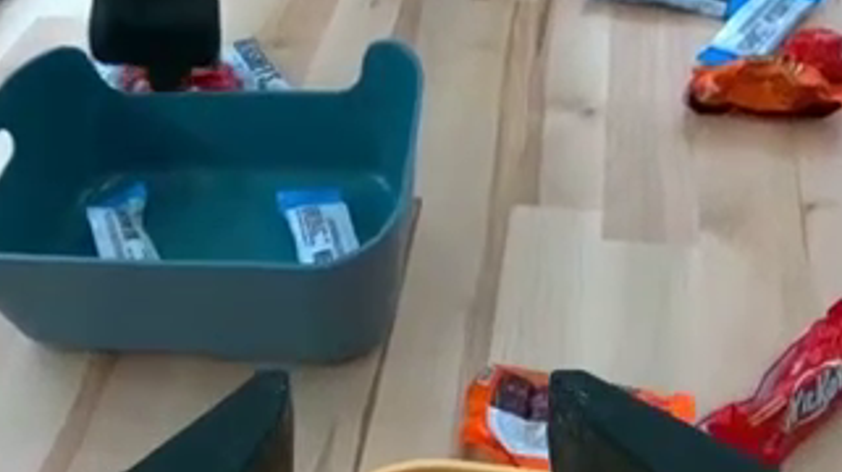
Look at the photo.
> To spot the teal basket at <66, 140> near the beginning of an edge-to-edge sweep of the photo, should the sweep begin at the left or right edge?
left
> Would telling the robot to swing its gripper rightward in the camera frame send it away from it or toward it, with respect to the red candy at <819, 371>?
toward it
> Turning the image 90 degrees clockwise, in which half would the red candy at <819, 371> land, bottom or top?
bottom
